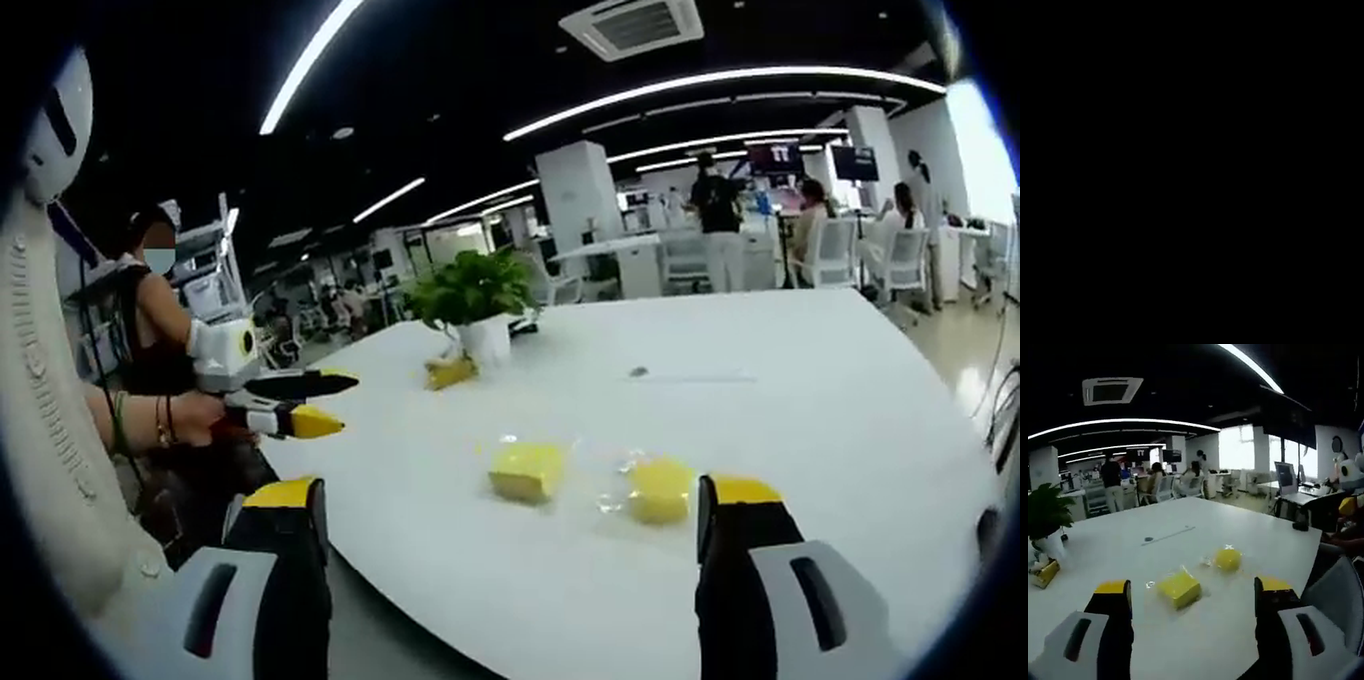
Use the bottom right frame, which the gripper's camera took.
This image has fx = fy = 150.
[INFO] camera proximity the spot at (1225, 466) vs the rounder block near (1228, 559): the rounder block near (1228, 559)
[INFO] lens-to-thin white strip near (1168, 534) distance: 68.6 cm
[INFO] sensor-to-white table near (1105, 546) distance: 55.8 cm
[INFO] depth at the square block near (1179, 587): 31.5 cm
